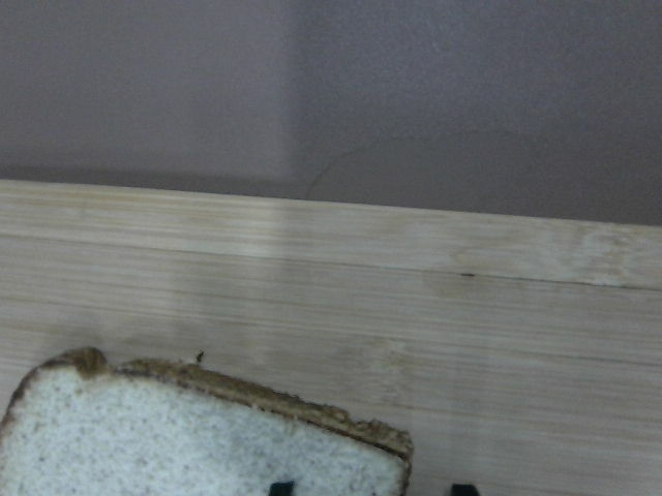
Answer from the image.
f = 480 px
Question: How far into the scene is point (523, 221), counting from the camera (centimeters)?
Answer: Depth: 14.8 cm.

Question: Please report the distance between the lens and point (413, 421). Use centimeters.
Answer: Around 15.8 cm.

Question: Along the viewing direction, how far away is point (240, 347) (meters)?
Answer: I'd say 0.163 m.

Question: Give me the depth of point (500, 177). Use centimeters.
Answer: Somewhere near 16.2 cm.

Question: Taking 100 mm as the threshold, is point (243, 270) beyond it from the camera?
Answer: Yes.

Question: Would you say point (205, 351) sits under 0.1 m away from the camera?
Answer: No.

